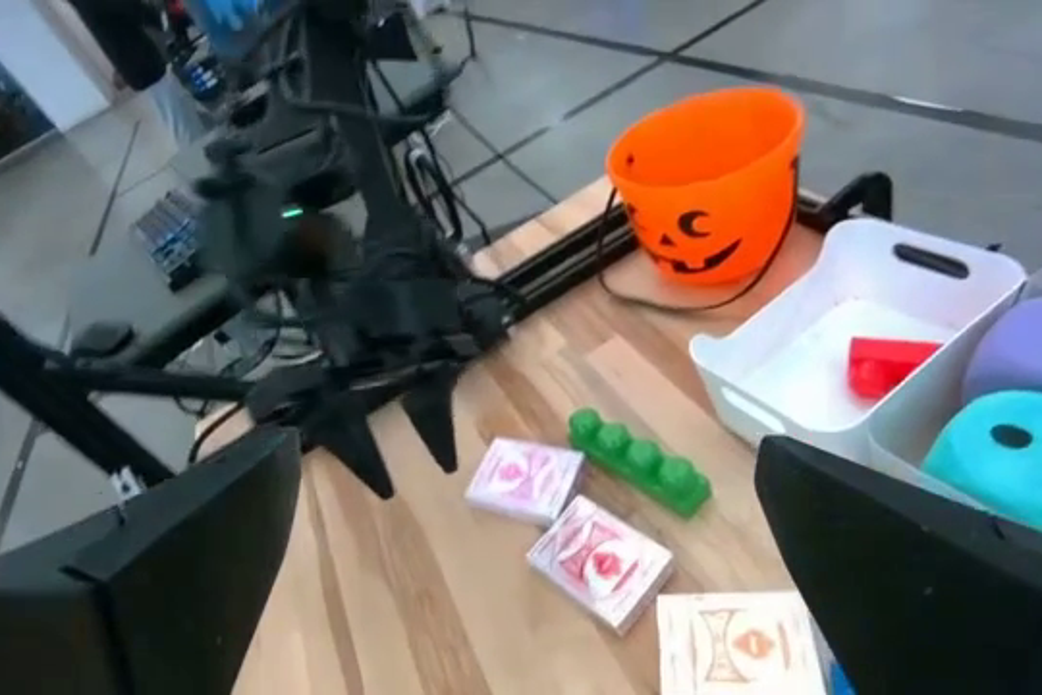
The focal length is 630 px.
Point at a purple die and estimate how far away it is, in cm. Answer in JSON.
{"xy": [1033, 354], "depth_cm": 36.8}
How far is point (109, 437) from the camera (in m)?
0.617
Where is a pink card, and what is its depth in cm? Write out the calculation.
Location: (525, 475)
Edge pixels: (513, 517), (535, 444)
Apparent size = √((535 - 513)² + (517 - 444)²) = 76 px
True size ≈ 6.8 cm
Distance from the camera = focal length × true size / apparent size = 630 × 6.8 / 76 = 56.4 cm
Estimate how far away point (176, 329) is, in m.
0.944
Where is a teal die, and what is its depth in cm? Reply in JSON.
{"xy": [1010, 450], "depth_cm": 33.8}
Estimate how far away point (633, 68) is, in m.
3.171
